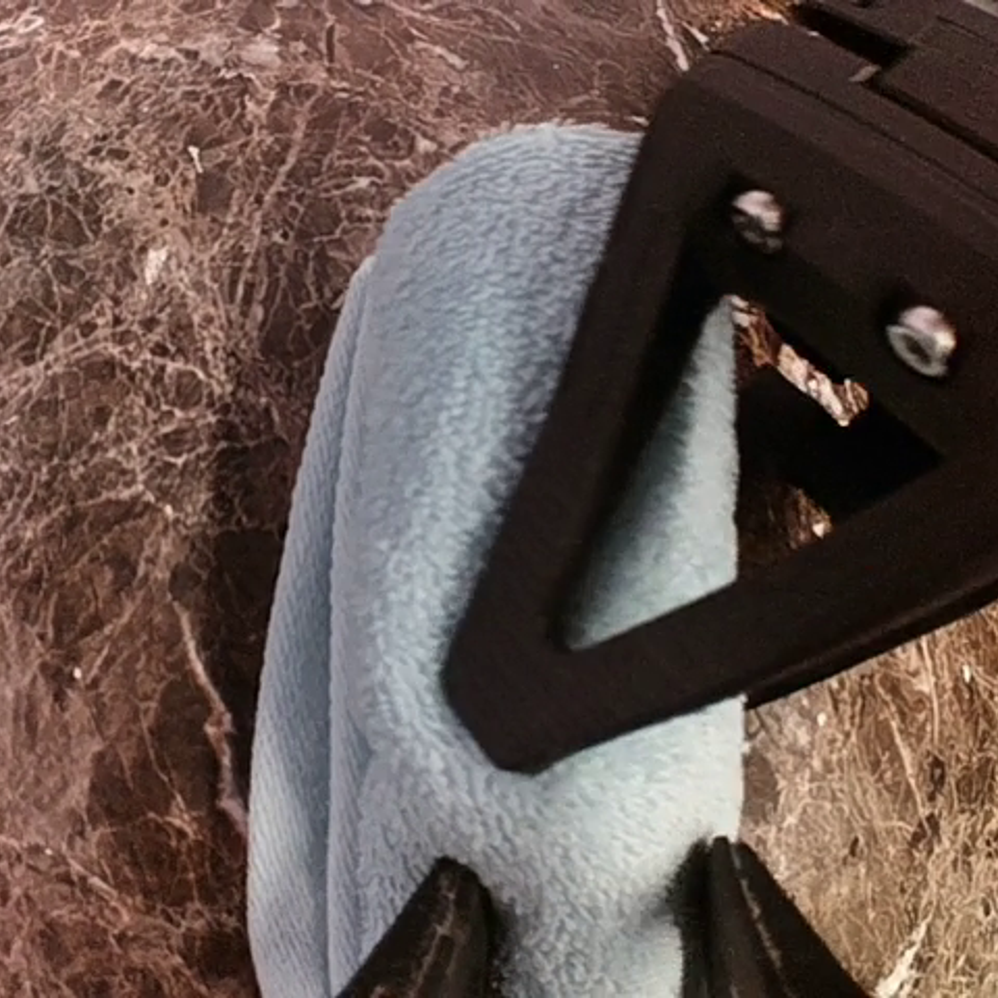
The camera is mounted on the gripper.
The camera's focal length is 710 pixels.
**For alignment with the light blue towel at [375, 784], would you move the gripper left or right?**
left

